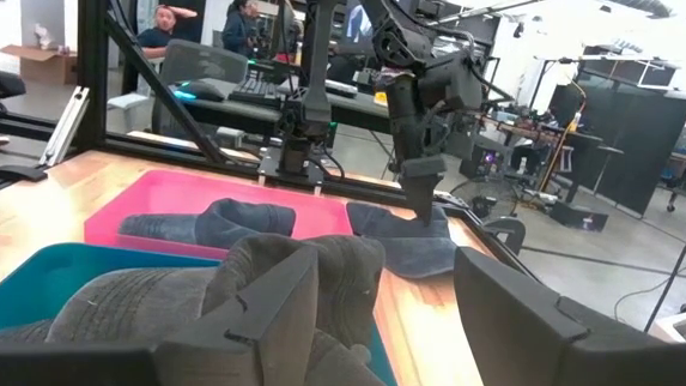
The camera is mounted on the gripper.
I want to know how far the surface at (428, 67) is from the camera.
Answer: 0.52 meters.
How far is the surface at (643, 184) from where the picture was taken?
Answer: 3.94 meters.
Give the range difference of the surface at (534, 37) relative to the surface at (140, 108).
Answer: 2.35 meters.
I want to know how far the surface at (47, 195) is from the camera.
Answer: 0.51 meters.
